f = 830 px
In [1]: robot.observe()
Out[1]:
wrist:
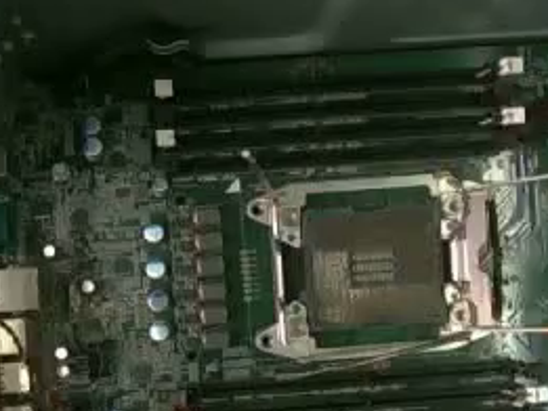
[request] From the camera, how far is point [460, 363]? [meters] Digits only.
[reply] 0.357
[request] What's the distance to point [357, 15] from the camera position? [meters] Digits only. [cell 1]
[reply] 0.326
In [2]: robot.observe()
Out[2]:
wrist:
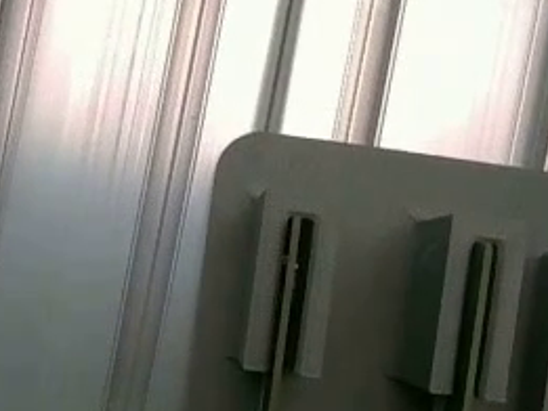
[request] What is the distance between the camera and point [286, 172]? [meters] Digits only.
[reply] 0.182
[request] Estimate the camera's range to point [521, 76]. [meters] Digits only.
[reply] 0.198
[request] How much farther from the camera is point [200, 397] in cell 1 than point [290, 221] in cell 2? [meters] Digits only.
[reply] 0.179
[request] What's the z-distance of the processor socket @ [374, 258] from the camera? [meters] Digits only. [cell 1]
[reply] 0.357
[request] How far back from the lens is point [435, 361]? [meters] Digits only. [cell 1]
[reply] 0.357
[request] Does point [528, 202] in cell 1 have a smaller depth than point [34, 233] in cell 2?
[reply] no
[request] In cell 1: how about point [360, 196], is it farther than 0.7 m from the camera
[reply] no
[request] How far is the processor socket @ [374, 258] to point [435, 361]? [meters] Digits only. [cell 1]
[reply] 0.052
